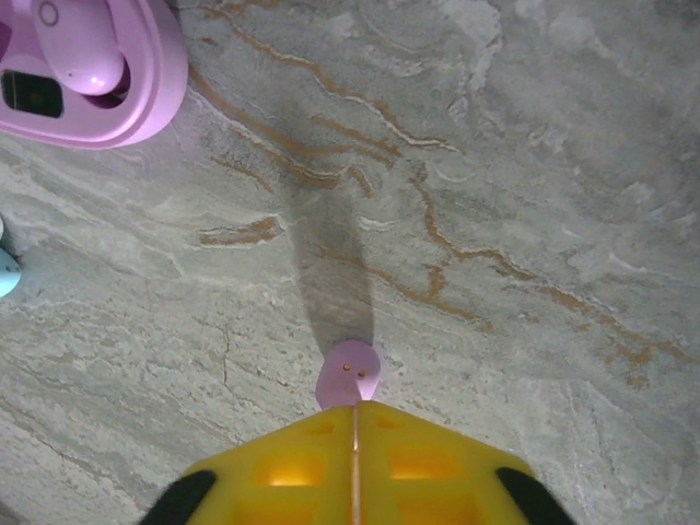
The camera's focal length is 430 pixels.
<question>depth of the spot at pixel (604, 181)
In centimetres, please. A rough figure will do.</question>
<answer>9 centimeters.</answer>
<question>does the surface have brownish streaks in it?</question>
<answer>Yes, brownish-orange streaks run across the grey surface.</answer>
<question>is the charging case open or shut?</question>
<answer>open</answer>
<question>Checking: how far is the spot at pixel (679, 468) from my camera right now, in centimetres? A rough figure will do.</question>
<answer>11 centimeters.</answer>
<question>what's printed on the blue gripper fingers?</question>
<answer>The gripper fingers are yellow, not blue, and no print is visible on them.</answer>
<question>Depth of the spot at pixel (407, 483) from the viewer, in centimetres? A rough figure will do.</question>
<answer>6 centimeters.</answer>
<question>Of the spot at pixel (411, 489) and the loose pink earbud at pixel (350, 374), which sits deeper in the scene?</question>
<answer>The loose pink earbud at pixel (350, 374).</answer>
